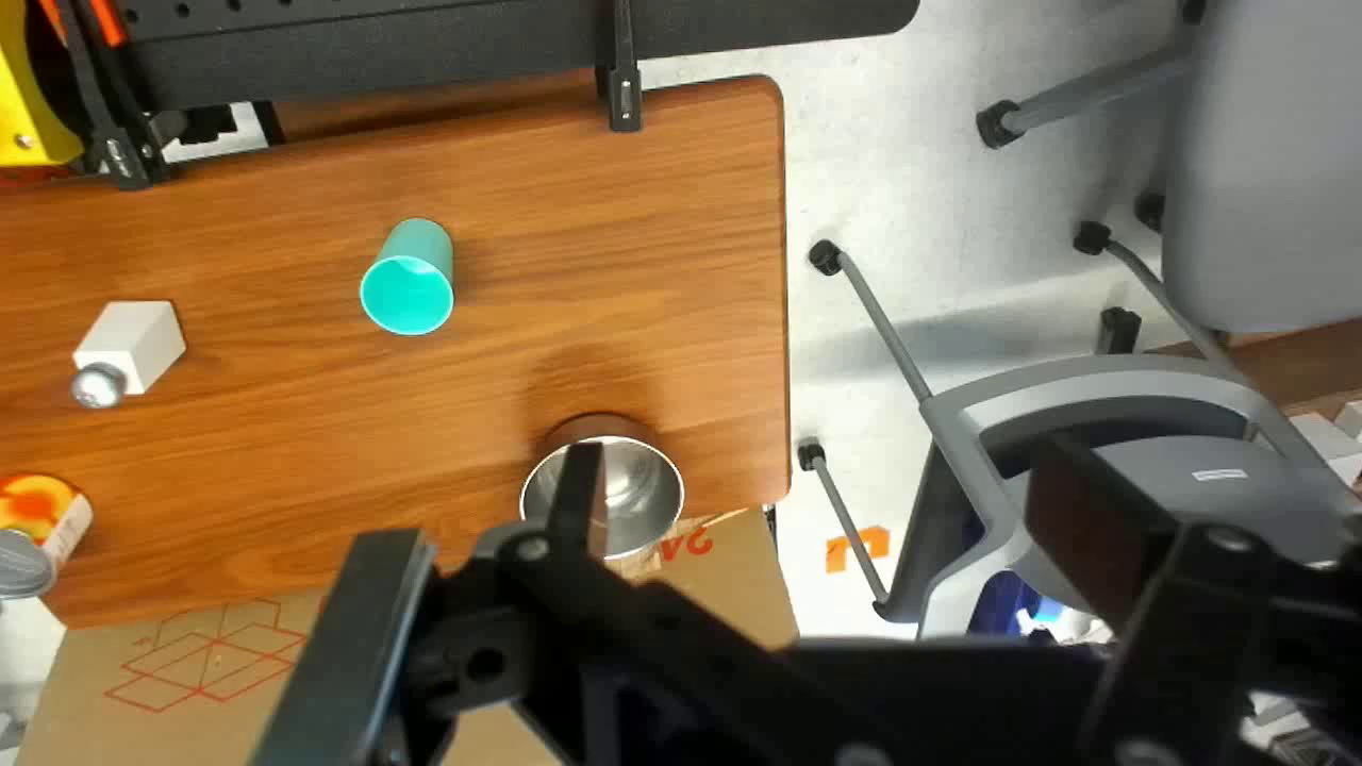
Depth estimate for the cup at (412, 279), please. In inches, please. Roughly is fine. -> 17 inches
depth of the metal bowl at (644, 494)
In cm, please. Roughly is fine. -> 61 centimetres
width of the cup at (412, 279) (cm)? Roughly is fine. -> 5 centimetres
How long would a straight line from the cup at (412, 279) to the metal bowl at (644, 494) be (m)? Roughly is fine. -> 0.26 metres
